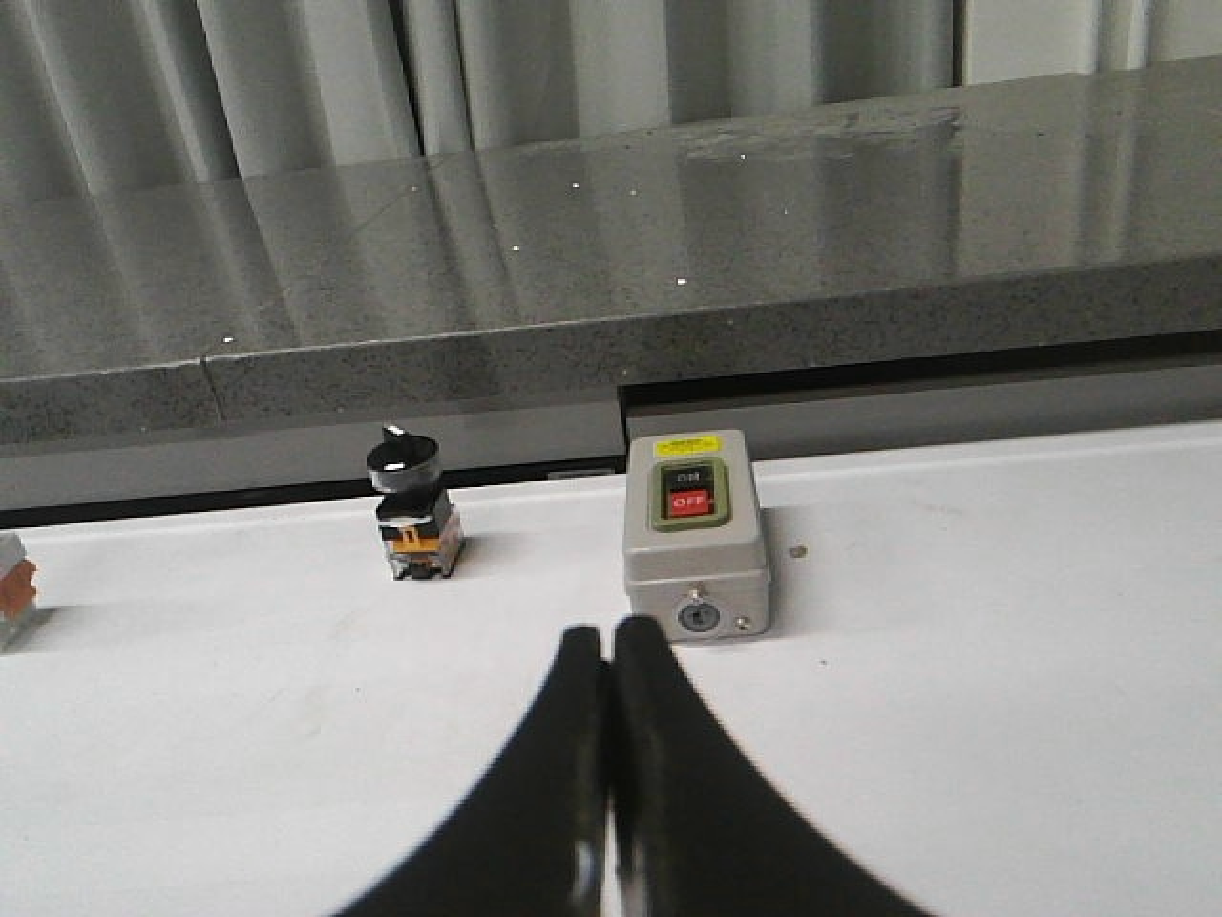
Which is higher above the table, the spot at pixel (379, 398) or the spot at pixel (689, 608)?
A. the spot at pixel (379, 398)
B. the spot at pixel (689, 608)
A
